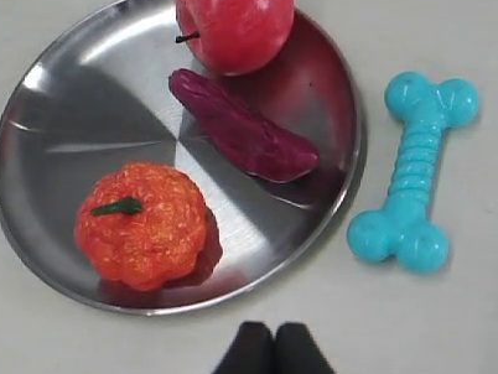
Reading the image from its right edge, does the red apple come later than the turquoise bone?
yes

When the orange pumpkin is pulled away from the turquoise bone, which side of the orange pumpkin goes first, left or right?
left

Suppose the planner flips the frame vertically. Which side, right or left, holds the orange pumpkin?
left

